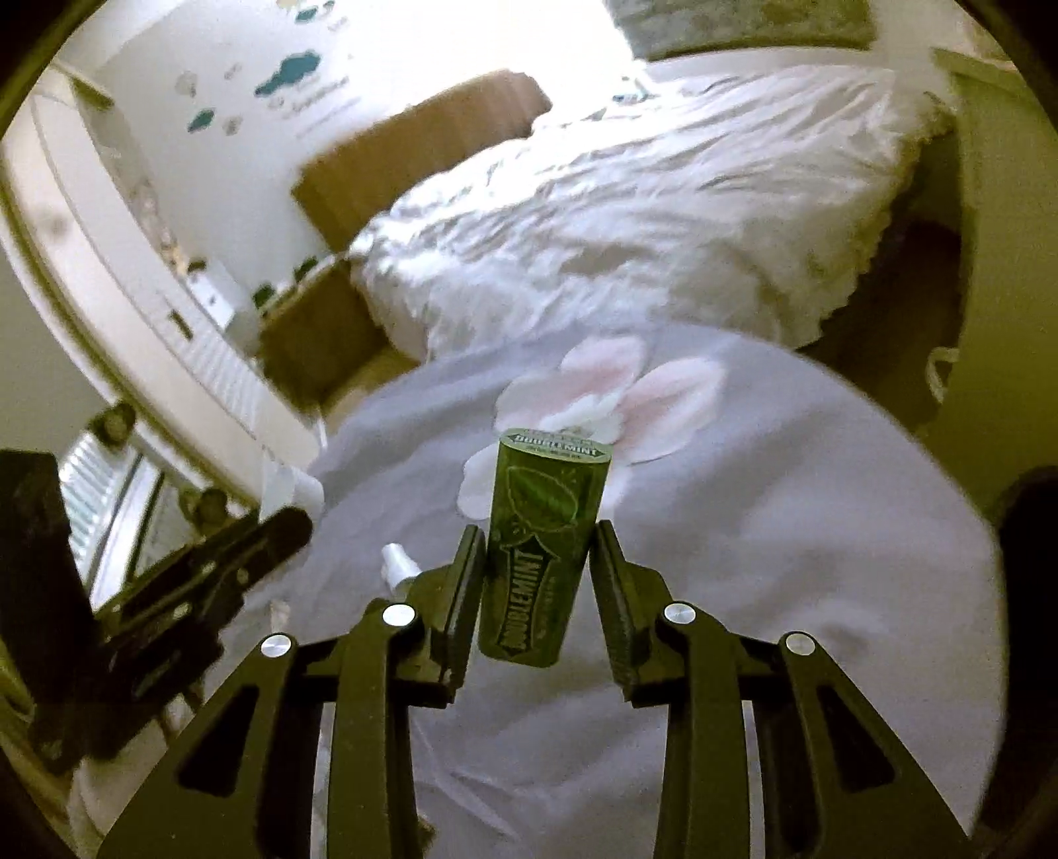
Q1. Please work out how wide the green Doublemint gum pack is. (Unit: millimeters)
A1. 28 mm

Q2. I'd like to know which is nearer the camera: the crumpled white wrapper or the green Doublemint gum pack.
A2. the green Doublemint gum pack

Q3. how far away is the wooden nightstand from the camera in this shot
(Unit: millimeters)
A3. 1707 mm

